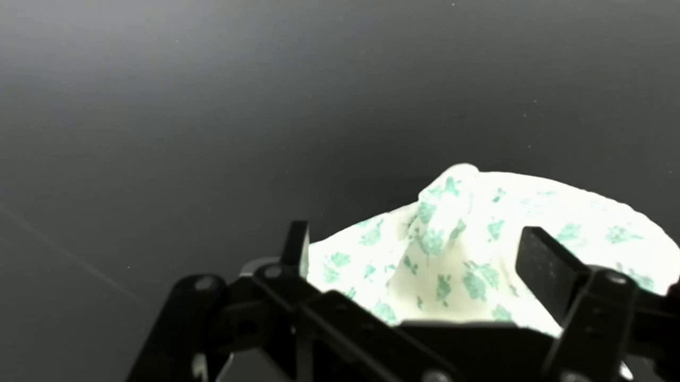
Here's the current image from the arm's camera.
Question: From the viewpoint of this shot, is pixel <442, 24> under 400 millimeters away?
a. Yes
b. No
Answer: a

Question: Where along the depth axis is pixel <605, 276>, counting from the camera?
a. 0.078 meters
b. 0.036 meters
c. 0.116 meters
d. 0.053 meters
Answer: c

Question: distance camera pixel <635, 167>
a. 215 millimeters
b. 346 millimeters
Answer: a

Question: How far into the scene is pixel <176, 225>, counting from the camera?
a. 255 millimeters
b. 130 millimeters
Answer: a

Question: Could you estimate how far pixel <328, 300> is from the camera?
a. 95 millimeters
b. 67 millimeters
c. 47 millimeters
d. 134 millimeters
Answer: a

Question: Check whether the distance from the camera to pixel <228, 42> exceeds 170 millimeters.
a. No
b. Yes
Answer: b

